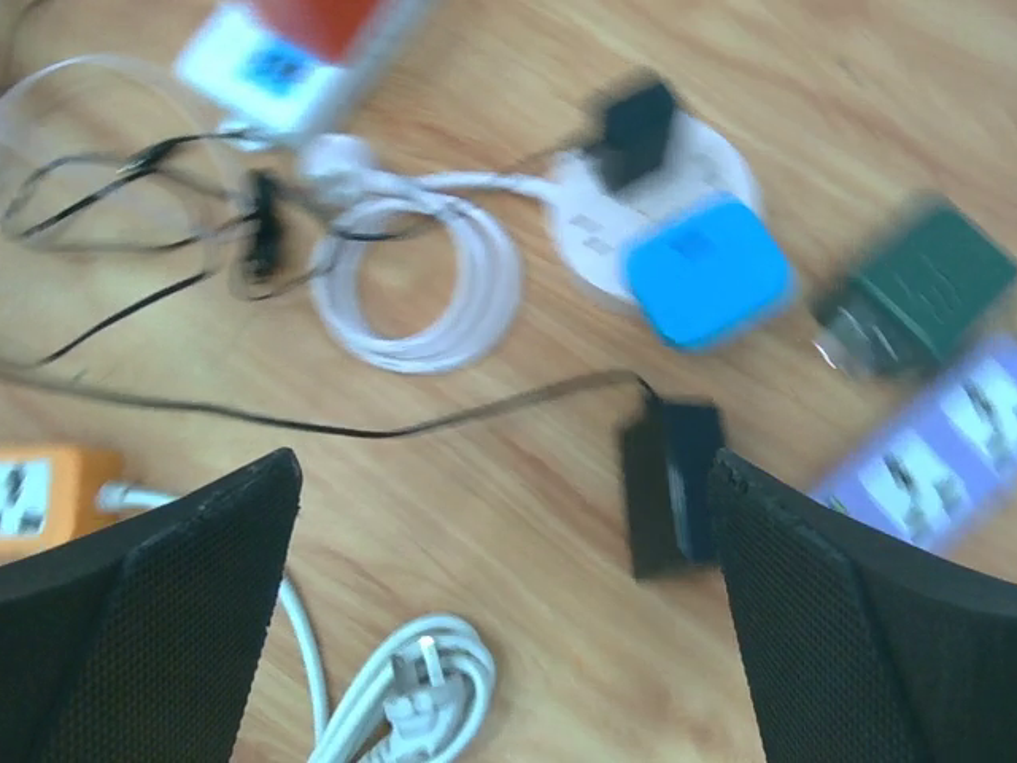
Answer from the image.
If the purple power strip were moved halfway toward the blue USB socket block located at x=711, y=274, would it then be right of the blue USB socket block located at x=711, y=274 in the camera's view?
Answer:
Yes
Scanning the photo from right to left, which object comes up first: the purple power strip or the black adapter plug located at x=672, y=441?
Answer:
The purple power strip
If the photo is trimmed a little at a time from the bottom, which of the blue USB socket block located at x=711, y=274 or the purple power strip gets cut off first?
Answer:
The purple power strip
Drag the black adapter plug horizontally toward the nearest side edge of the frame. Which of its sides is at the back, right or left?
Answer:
Left
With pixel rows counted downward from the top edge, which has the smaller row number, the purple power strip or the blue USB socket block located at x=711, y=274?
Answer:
The blue USB socket block
